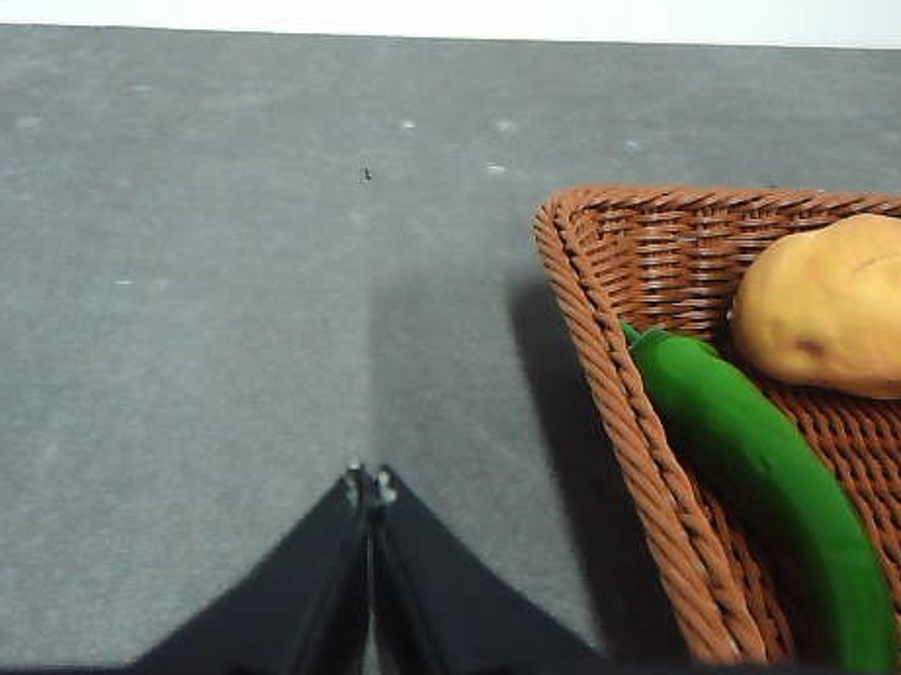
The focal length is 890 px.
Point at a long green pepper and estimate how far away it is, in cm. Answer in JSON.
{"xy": [767, 480], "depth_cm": 25.5}
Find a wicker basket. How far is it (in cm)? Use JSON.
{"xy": [610, 376], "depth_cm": 25.4}
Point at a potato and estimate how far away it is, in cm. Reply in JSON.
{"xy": [864, 306], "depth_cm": 29.6}
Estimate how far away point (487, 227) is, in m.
0.46
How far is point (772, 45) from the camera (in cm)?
75.0
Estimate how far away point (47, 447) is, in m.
0.31
